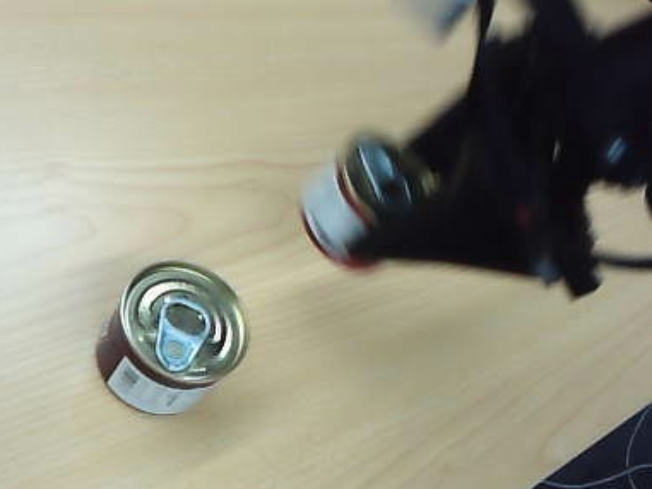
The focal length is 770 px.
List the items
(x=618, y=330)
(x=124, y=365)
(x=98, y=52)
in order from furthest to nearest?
1. (x=618, y=330)
2. (x=98, y=52)
3. (x=124, y=365)

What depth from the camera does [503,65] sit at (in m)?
0.29

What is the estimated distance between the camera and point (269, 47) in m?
0.51

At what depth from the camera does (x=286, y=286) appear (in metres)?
0.40

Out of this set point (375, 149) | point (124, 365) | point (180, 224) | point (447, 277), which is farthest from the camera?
point (447, 277)

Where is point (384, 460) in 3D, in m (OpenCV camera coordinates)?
(0.028, 0.105, 0.372)

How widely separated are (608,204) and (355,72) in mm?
227

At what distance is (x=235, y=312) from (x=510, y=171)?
120mm

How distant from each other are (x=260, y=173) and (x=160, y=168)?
62mm

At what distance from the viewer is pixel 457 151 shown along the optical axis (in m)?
0.32

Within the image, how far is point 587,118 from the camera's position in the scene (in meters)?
0.27

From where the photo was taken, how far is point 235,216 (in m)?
0.41

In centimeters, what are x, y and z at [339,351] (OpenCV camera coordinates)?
(0.7, 5.5, 39.6)

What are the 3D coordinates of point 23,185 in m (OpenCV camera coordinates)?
(-0.140, -0.027, 0.356)

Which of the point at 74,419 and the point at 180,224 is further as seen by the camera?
the point at 180,224

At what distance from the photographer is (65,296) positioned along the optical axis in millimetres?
334

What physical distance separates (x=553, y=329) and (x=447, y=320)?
0.09m

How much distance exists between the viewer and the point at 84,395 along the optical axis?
31.3cm

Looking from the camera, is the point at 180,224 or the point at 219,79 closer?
the point at 180,224

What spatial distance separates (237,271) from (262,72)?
158 millimetres

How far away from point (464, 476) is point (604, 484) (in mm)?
1163

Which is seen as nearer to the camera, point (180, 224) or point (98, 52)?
point (180, 224)

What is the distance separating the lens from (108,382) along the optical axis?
317 millimetres
